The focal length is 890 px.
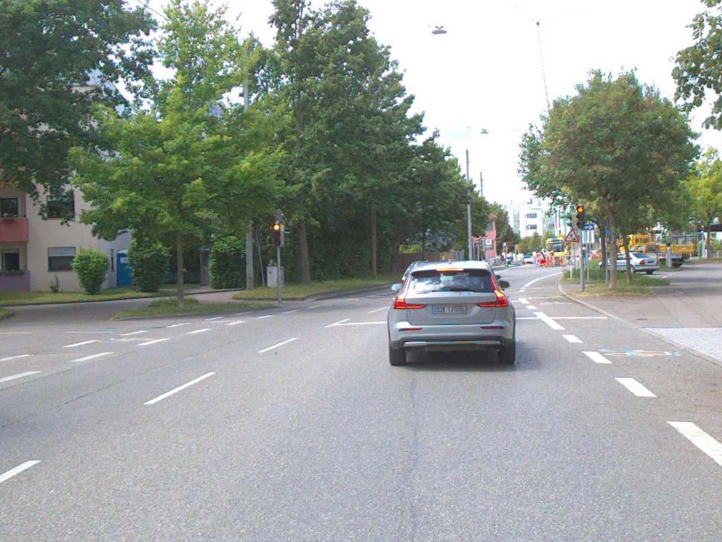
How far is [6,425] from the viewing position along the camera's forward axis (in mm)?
9393

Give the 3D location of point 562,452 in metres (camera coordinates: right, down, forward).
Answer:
(1.62, 1.40, 7.09)

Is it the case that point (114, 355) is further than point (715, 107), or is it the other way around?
point (114, 355)

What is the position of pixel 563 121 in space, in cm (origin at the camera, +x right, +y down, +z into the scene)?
(698, -492, 3021)

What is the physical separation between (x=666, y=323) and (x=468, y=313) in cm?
874

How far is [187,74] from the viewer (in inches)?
1280

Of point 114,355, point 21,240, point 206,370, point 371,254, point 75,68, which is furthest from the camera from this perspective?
point 371,254

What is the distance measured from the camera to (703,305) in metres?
24.5

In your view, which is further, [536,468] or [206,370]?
[206,370]

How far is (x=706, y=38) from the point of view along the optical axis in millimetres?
10628

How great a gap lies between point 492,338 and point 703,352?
430 cm

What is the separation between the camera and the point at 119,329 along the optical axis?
25948 millimetres

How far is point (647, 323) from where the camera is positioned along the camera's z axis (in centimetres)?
1943

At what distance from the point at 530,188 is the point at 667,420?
41.1 m

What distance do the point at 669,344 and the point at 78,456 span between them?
1135cm

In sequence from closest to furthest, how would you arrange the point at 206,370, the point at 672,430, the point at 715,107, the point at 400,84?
the point at 672,430 → the point at 715,107 → the point at 206,370 → the point at 400,84

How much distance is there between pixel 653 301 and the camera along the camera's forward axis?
26.8m

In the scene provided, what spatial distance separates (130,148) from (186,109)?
7.67ft

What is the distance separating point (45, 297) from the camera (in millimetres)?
46031

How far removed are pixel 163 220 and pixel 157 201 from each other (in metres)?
0.81

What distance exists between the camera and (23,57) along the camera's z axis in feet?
108

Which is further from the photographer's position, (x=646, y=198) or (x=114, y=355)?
(x=646, y=198)

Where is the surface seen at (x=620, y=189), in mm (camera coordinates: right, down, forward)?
(9149, -2735, 30828)
